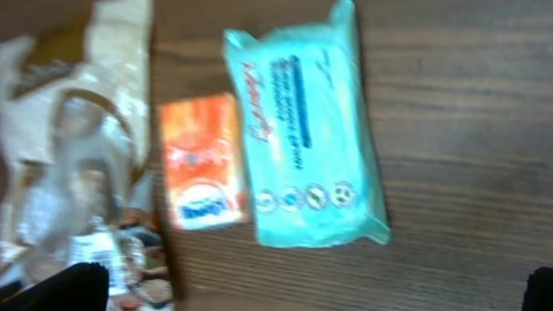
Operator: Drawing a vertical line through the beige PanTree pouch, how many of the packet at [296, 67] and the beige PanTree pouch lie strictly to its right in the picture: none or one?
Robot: one
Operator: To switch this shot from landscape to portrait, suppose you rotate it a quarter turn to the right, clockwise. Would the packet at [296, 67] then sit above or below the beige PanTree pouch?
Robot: below
